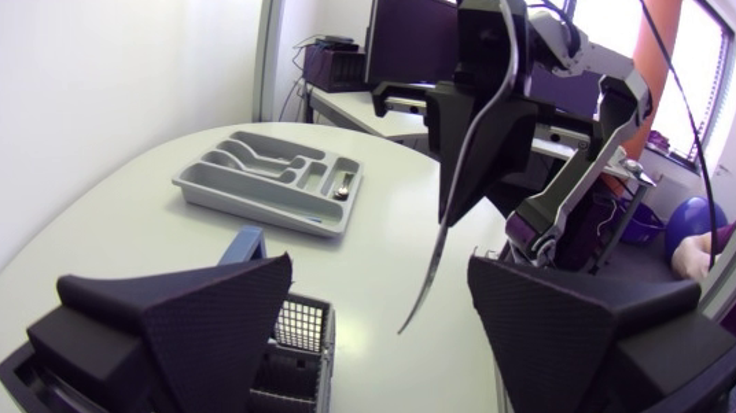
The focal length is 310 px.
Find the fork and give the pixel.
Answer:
(441, 242)

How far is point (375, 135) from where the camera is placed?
3.508ft

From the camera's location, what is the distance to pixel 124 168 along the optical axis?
0.613 m

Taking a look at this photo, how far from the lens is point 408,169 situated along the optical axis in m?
0.846

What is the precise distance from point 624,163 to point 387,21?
1.510 metres

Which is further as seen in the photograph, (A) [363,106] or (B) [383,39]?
(A) [363,106]

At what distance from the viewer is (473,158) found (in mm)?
153

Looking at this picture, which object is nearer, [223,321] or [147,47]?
[223,321]

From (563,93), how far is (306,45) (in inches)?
59.91

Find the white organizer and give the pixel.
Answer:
(267,176)

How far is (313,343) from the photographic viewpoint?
34.3 centimetres

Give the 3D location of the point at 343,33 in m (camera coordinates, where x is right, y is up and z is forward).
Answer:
(-0.178, 1.206, 1.938)

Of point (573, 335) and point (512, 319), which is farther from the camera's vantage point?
point (512, 319)

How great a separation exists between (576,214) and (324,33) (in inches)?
80.08

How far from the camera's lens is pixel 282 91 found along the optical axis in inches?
60.21

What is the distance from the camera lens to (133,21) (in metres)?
0.501

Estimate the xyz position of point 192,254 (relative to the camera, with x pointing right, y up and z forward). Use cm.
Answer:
(-29.5, -8.5, 46.3)

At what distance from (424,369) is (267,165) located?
565 millimetres

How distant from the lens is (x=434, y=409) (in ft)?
1.055
